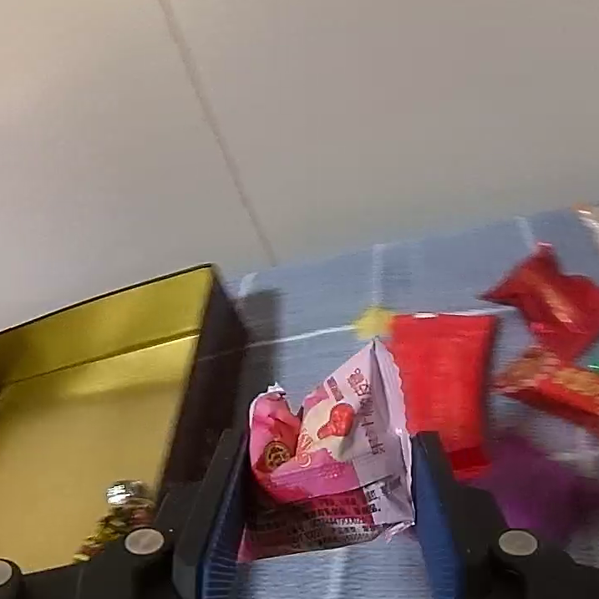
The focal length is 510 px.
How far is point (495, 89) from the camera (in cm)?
33.4
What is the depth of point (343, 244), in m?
0.430
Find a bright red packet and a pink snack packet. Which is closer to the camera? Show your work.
Bright red packet: pixel (566, 312), depth ≈ 24.3 cm
Pink snack packet: pixel (329, 463), depth ≈ 10.2 cm
Comparison: 10.2 < 24.3
Answer: pink snack packet
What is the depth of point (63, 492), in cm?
27.7
